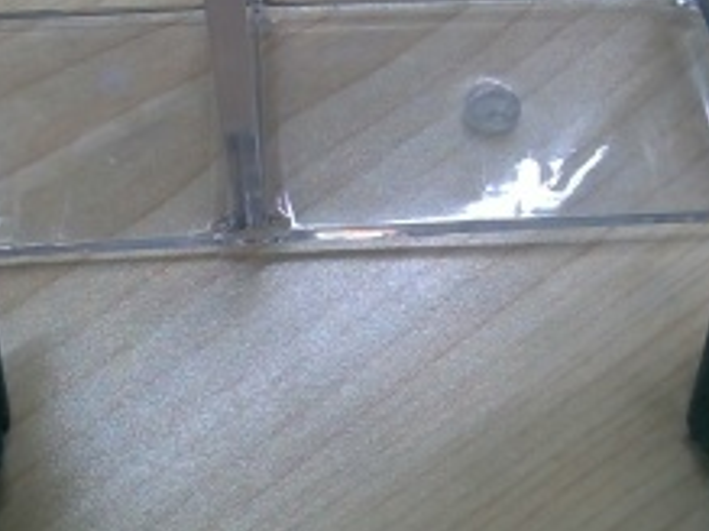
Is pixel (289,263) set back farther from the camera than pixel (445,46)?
Nope
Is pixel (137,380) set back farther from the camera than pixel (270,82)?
Nope
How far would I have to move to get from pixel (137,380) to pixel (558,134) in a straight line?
About 7.8cm
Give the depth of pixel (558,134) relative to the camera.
About 12.0cm
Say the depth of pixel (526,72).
About 12.5cm
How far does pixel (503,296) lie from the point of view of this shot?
About 10.6cm
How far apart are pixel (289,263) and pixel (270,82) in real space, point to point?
About 3.4cm
